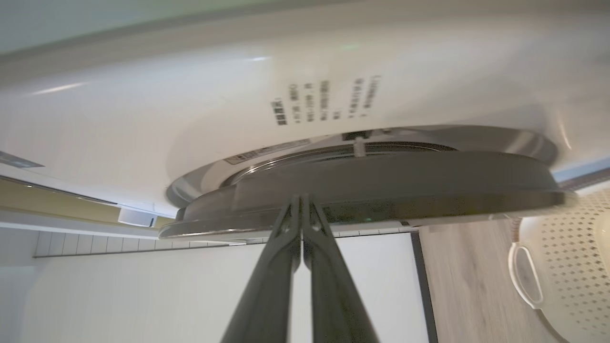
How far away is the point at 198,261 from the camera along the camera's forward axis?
88.5 centimetres

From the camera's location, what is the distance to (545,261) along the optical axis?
1.287 feet

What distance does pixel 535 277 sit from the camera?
15.20 inches

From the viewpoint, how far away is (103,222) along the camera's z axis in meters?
0.341

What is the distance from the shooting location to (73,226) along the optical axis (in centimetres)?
30.1

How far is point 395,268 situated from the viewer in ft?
2.570

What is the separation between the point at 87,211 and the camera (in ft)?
1.044

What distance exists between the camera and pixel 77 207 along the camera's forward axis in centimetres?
30.3
